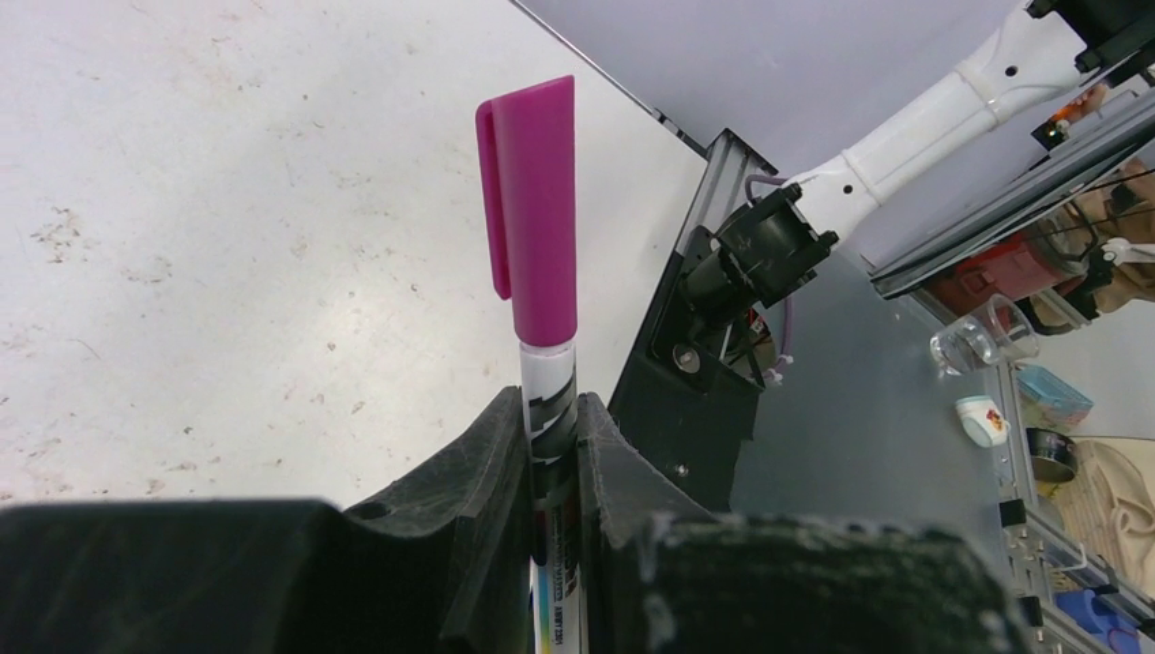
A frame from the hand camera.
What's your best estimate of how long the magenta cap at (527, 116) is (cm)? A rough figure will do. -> 4
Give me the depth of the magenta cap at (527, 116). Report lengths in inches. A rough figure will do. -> 3
